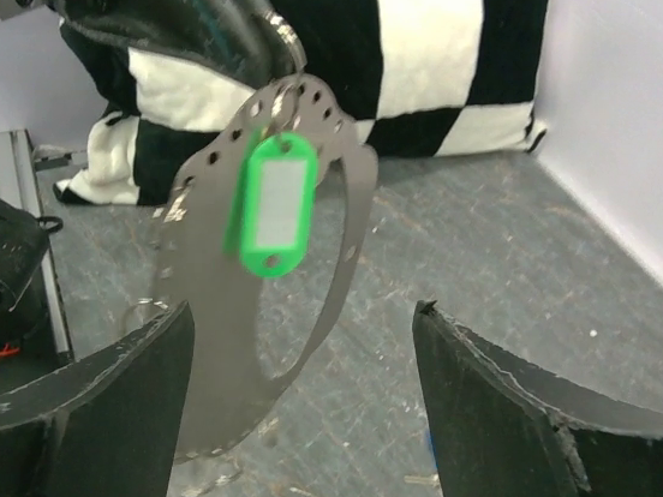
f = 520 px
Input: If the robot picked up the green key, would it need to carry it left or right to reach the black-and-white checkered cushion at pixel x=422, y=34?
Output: right
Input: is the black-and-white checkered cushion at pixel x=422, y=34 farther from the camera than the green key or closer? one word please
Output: farther
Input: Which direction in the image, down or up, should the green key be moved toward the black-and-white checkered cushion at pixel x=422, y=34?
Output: up
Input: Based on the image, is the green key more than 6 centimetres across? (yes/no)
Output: no
